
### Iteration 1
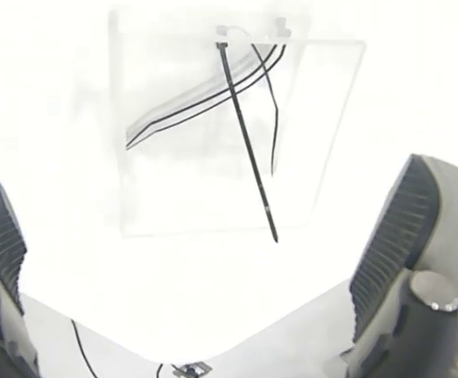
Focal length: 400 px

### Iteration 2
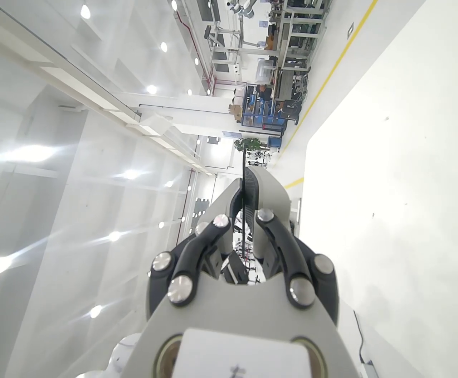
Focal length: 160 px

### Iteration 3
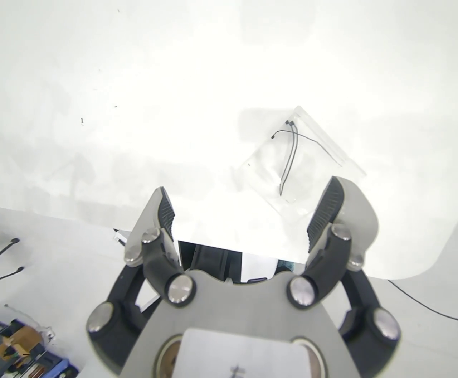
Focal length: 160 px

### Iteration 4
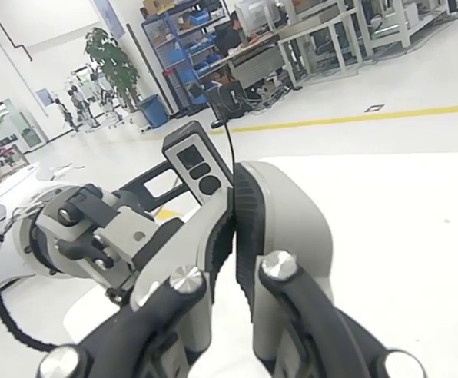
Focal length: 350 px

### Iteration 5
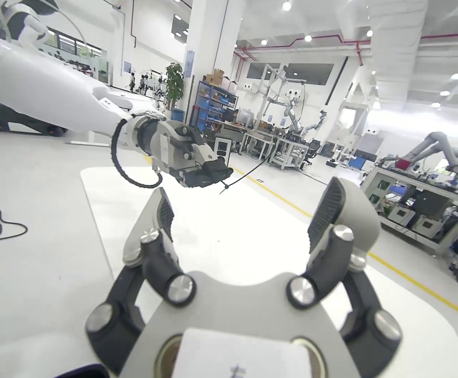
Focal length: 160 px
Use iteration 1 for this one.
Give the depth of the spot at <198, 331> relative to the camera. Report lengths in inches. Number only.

12.0

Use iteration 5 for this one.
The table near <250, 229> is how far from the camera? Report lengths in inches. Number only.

20.1

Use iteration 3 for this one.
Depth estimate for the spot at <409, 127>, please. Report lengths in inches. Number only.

6.4

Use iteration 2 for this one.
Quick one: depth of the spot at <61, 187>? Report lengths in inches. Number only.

187.5

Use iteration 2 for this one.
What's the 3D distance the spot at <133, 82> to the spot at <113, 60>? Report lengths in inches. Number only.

35.5

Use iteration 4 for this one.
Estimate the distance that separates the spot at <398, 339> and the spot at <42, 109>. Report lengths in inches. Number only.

315.8

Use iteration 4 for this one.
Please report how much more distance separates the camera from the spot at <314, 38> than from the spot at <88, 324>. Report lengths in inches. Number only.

147.2

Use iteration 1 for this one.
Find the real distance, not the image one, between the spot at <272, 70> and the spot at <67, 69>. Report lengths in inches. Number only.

3.8

